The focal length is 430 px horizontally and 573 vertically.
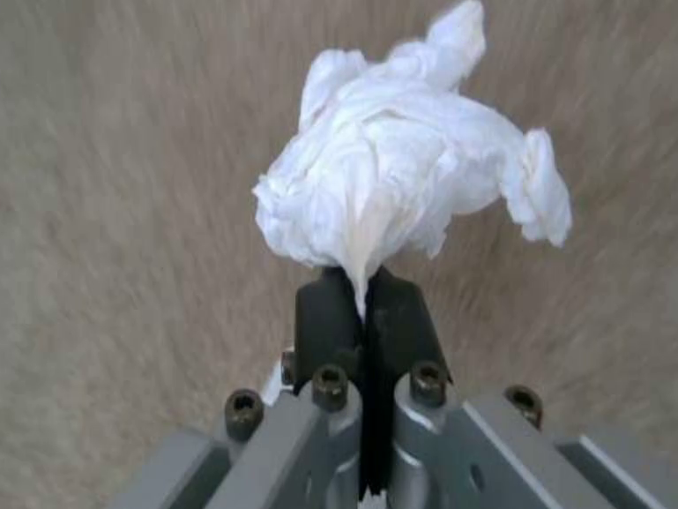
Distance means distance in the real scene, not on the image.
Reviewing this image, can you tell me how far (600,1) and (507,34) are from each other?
35mm

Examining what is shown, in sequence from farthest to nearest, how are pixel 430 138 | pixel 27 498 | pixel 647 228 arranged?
pixel 27 498 > pixel 647 228 > pixel 430 138

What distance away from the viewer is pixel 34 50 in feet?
0.648

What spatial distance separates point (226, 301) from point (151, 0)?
0.109 metres

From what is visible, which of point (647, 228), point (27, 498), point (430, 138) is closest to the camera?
point (430, 138)

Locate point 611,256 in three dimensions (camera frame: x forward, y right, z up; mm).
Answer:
(171, 105, -1)

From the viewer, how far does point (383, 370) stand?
10.0cm

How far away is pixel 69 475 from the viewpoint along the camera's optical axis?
7.66 inches

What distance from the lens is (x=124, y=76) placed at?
0.631 feet

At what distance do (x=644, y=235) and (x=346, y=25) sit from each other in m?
0.133

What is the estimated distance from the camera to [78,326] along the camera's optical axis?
193mm

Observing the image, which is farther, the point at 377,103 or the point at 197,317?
the point at 197,317

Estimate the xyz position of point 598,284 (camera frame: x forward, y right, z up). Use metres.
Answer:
(0.171, 0.100, -0.009)

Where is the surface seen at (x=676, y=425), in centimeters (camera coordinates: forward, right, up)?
(16.7, 12.7, -4.9)

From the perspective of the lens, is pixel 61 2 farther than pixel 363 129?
Yes

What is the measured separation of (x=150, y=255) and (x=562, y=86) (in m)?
0.182

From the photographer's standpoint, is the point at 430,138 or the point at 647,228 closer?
the point at 430,138

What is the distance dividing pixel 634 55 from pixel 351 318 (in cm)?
14.3

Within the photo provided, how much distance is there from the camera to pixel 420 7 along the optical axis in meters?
0.182

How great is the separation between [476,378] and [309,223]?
0.309 ft

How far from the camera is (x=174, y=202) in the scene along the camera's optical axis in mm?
188

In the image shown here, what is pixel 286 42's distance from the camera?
18.7 centimetres

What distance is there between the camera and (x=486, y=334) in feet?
0.572
